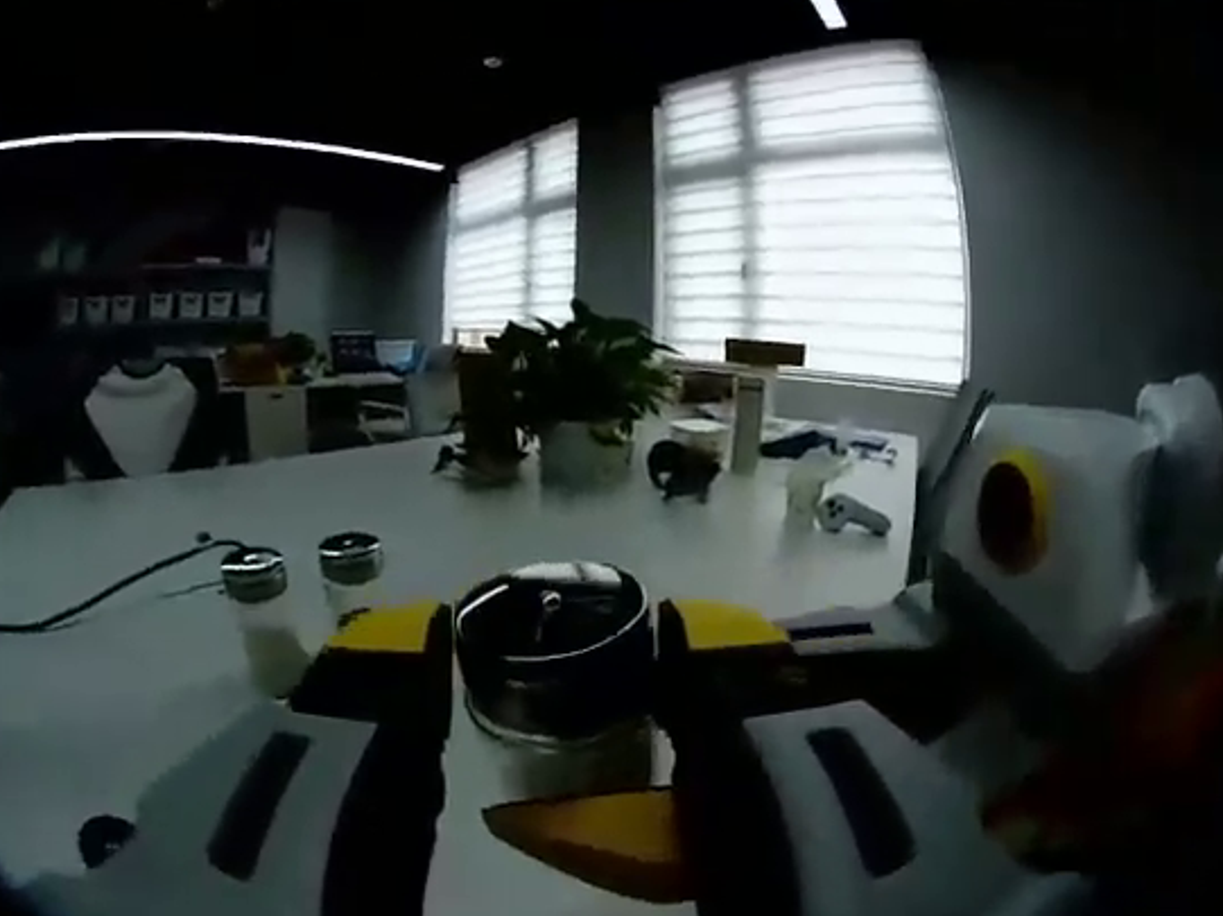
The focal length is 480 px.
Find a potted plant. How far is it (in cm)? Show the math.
Position in the image: (586, 376)
Endpoints: (569, 321), (626, 471)
Apparent size = √((626 − 569)² + (471 − 321)²) = 160 px
Real size ≈ 32.3 cm
Depth = focal length × real size / apparent size = 480 × 32.3 / 160 = 96.9 cm
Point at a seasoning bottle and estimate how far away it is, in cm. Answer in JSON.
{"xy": [256, 582], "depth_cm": 27.7}
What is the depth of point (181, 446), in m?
0.866
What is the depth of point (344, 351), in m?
3.103
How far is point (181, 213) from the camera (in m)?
3.431
